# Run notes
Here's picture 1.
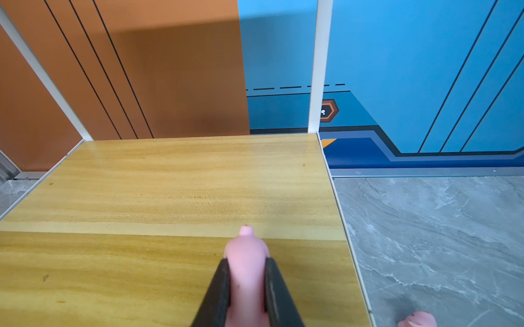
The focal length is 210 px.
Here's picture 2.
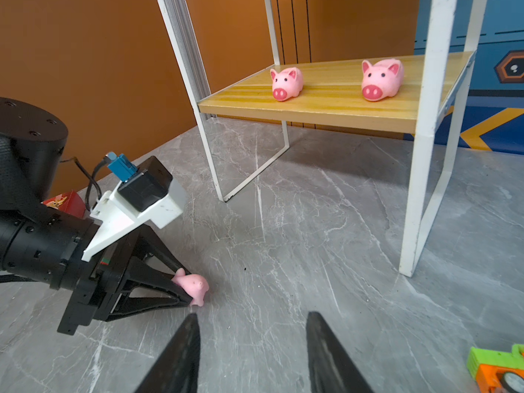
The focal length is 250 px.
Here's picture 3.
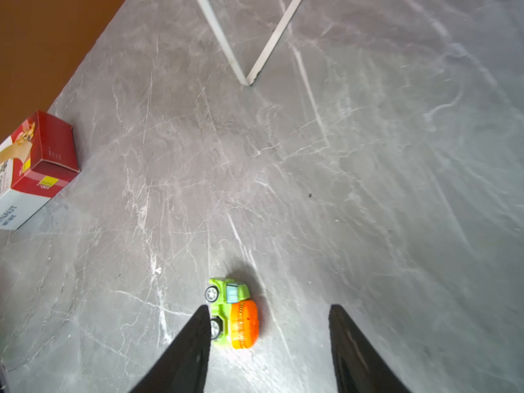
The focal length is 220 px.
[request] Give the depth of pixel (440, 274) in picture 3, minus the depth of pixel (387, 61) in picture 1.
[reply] -0.166 metres.
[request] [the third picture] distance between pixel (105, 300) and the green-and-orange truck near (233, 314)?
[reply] About 0.168 metres.
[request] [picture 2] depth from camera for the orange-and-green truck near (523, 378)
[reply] About 0.177 metres.
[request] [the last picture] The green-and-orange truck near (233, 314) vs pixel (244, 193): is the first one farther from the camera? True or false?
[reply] False.
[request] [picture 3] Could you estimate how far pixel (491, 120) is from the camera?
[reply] About 0.162 metres.
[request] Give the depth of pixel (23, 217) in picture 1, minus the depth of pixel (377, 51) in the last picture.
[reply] -0.041 metres.
